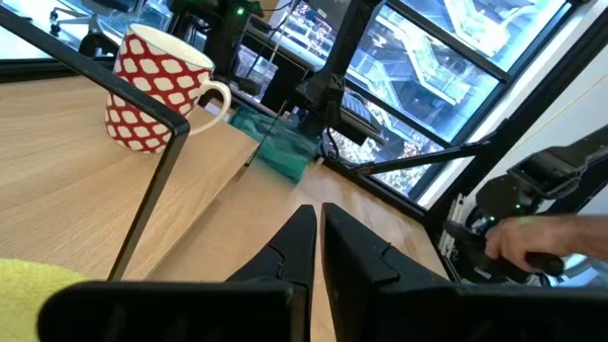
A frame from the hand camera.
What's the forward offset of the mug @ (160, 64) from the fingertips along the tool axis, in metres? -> 0.181 metres more.
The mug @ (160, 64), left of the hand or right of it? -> Should be left.
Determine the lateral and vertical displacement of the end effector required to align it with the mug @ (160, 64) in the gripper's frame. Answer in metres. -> Move the gripper 0.115 metres left and 0.040 metres up.
